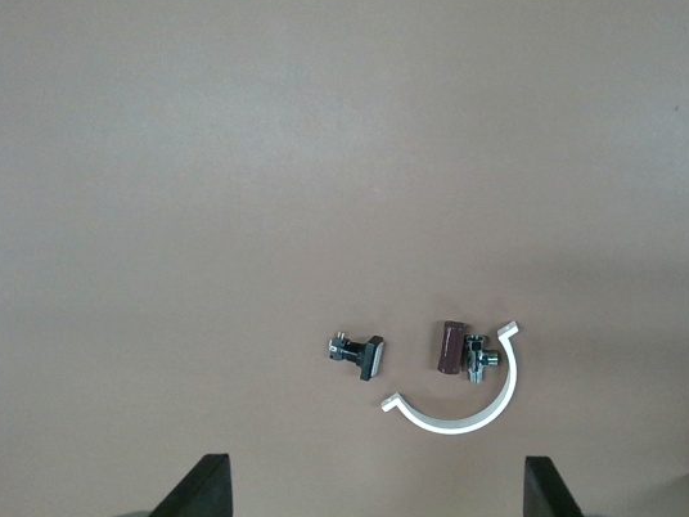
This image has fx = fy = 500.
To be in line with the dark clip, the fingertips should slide 4.0 cm left.
